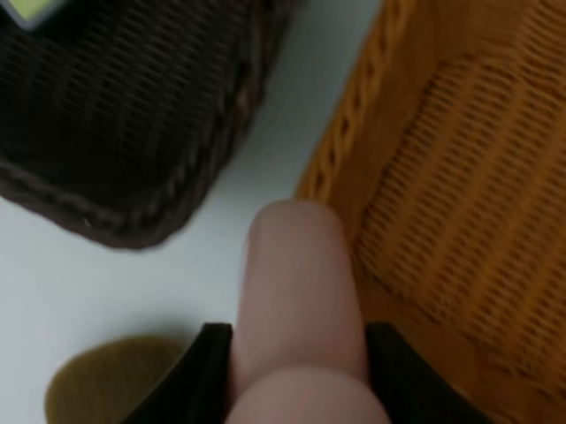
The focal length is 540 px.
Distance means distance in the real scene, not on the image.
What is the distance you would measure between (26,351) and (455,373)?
0.781 ft

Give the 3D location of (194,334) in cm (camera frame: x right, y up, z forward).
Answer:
(-5.3, -7.0, 31.4)

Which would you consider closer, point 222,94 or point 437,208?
point 222,94

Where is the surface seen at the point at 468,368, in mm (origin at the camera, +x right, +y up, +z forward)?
(91, -77, 268)

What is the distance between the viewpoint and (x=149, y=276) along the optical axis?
1.034 ft

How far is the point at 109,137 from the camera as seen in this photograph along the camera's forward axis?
1.088ft

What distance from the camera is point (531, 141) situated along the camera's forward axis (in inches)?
12.07

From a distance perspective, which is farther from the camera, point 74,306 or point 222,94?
point 74,306

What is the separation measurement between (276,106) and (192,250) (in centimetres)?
9.8

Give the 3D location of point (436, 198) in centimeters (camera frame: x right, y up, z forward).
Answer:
(8.6, 0.9, 30.5)

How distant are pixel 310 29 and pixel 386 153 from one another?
88 millimetres

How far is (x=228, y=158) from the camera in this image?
0.793 ft

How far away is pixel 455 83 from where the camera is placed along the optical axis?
0.31 metres

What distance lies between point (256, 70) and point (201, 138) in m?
0.04

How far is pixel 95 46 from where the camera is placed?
1.098 feet

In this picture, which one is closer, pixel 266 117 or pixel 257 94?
pixel 257 94

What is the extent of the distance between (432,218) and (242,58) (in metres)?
0.14

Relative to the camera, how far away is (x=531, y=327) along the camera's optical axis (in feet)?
0.97

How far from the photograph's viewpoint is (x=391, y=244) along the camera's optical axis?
30.3 cm

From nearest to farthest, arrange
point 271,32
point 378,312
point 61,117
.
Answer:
point 271,32
point 378,312
point 61,117

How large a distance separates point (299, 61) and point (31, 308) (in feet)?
0.70

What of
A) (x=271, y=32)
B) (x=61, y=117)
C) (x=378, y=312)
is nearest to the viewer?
(x=271, y=32)

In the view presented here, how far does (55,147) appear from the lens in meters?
0.30
